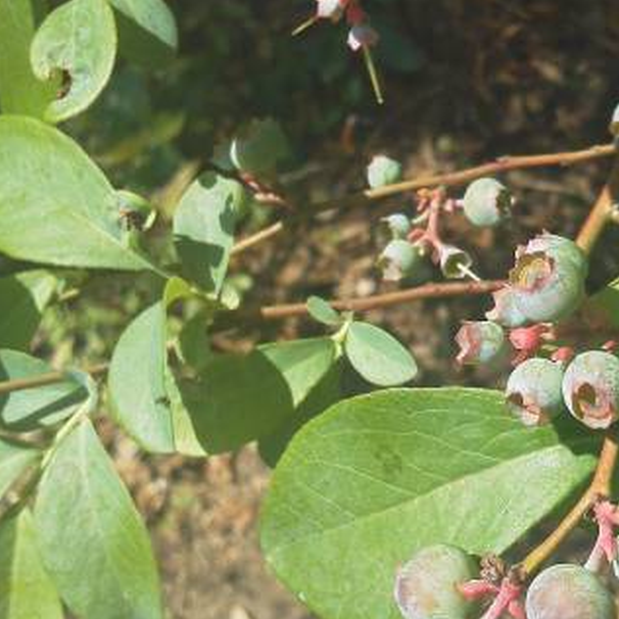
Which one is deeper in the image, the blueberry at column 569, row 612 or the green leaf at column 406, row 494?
green leaf
